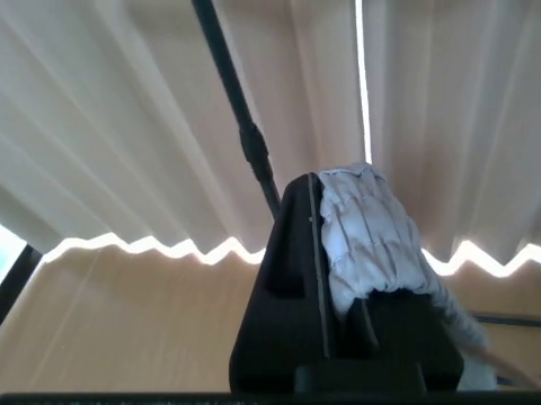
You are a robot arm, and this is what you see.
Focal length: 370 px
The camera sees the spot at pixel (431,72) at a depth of 66.2 centimeters.
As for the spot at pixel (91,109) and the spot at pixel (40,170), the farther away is the spot at pixel (40,170).
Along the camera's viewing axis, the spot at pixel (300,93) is 76.3 centimeters out.
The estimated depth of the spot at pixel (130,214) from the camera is 135.1 centimeters.
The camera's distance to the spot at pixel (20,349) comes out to 144.1 centimeters.
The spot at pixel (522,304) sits 106.2 centimeters from the camera.
